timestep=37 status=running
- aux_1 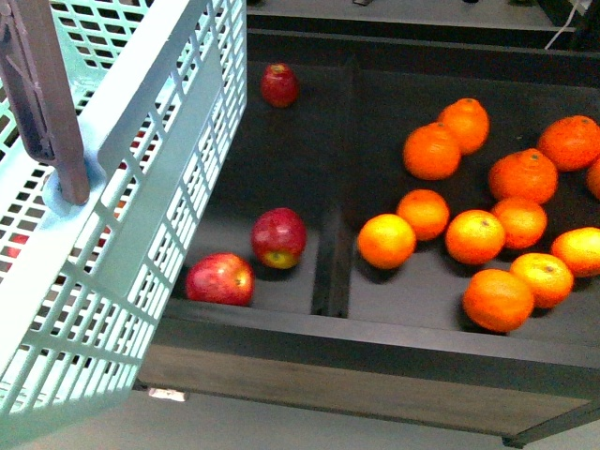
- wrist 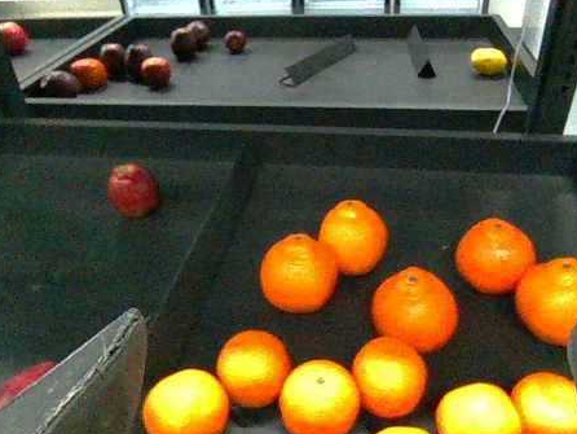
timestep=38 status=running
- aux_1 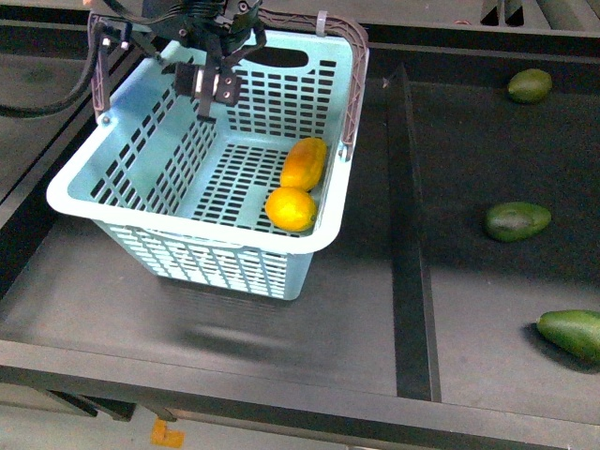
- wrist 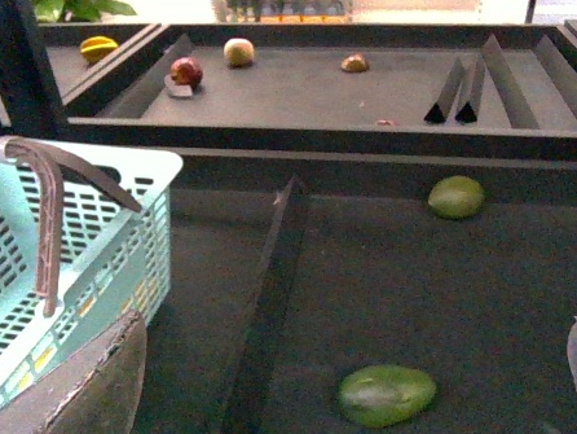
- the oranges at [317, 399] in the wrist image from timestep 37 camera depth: 476 mm.
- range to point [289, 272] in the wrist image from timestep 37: 612 mm.
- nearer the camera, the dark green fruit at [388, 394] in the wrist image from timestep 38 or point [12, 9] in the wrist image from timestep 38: The dark green fruit at [388, 394] in the wrist image from timestep 38.
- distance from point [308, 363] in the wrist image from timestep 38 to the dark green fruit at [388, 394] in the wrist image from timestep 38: 117 mm.
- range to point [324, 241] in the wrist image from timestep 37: 695 mm.
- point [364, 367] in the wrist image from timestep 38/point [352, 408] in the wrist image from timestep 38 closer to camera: Point [352, 408] in the wrist image from timestep 38.
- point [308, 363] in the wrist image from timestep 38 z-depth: 598 mm.
